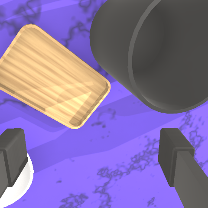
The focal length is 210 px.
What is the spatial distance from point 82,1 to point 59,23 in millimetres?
30

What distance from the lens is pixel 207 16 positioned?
167 millimetres

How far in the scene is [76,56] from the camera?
211mm

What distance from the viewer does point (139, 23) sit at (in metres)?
0.123

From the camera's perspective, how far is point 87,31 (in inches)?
8.48

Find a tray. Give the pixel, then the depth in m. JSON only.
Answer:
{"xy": [50, 77], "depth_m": 0.220}

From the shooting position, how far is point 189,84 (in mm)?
184

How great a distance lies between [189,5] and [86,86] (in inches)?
4.93

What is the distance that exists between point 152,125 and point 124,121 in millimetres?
46

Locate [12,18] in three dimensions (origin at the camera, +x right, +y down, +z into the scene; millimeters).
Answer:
(-85, -79, 191)

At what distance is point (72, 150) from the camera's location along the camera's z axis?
0.268 m

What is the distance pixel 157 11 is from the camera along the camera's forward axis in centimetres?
22.5

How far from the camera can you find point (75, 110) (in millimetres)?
244

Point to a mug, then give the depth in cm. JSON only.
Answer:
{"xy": [168, 48], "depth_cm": 22.9}

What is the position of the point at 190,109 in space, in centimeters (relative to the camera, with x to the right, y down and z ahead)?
(6.7, 0.4, 16.2)
